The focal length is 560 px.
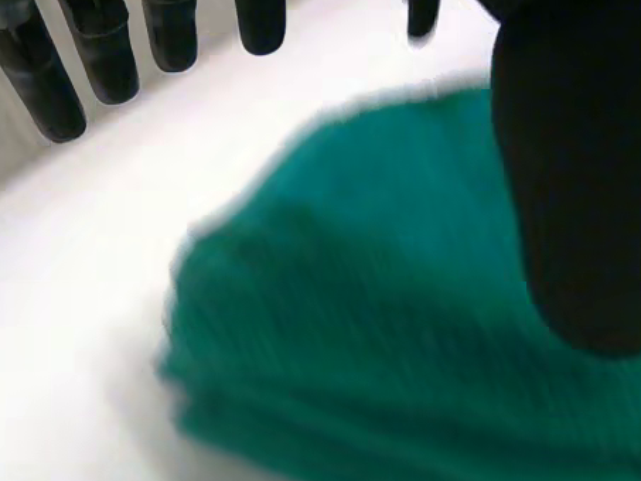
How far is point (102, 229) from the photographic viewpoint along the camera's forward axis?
391 mm

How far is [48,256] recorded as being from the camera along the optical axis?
15.33 inches

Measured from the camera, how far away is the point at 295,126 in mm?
410

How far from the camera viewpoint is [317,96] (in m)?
0.443

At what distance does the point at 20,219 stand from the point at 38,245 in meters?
0.086

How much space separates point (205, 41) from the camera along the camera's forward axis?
2.381 ft

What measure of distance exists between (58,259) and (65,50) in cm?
34.6

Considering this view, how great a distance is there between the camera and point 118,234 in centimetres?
37.7

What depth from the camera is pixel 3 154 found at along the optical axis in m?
0.601

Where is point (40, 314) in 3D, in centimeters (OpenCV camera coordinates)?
(-17.1, 4.5, 32.5)

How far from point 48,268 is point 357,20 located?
1.273ft

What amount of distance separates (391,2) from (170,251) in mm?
392

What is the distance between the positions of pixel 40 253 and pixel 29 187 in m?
0.197

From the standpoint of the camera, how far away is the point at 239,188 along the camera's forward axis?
363mm

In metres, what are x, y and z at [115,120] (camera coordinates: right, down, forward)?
(-0.241, -0.141, 0.642)

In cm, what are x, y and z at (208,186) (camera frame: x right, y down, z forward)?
(-7.8, -3.8, 38.4)

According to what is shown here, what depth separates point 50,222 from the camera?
0.447 meters
